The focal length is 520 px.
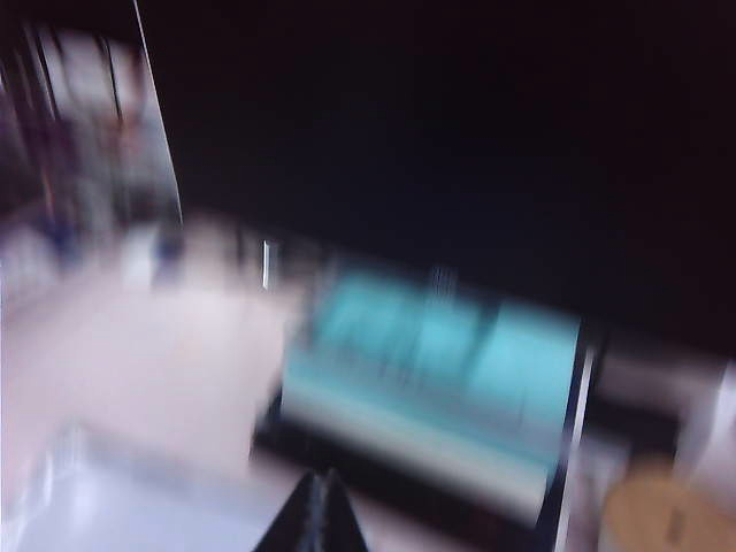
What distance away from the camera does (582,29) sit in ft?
0.969

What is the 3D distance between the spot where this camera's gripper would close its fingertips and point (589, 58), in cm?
29.4

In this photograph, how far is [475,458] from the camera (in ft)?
1.478

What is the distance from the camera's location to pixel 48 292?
70.1 centimetres

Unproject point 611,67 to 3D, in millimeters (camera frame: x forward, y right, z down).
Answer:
(301, 136, -119)

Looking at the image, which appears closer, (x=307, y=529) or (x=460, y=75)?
(x=307, y=529)

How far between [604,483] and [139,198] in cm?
77.6

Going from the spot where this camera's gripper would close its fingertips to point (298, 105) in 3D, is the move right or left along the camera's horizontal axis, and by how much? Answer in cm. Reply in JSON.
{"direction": "left", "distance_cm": 4.8}

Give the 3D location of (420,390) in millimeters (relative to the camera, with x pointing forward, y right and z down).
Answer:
(479, 42, 107)

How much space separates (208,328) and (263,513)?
273mm

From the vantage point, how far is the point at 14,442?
0.540 metres

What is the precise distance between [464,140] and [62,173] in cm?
75.9

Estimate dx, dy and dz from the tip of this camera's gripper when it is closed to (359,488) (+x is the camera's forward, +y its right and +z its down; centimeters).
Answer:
(38.3, -0.5, 15.8)

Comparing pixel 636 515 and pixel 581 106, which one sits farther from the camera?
pixel 636 515

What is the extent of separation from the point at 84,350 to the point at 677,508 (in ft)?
2.127

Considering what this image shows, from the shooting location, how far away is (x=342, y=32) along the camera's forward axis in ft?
1.140

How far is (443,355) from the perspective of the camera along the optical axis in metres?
0.516

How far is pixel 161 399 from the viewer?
590 millimetres

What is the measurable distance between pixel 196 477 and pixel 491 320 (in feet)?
1.105

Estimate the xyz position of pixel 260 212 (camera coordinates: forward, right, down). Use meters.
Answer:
(0.472, -0.103, -0.056)

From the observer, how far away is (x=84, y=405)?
1.909 feet

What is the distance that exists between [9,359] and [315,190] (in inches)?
18.55

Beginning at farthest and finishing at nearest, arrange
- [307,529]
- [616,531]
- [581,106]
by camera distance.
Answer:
1. [616,531]
2. [581,106]
3. [307,529]

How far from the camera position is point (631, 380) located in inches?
23.72

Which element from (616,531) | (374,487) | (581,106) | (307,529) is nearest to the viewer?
(307,529)

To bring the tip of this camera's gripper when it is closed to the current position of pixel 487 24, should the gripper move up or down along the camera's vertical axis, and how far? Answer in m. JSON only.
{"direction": "up", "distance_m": 0.186}

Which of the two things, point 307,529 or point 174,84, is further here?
point 174,84
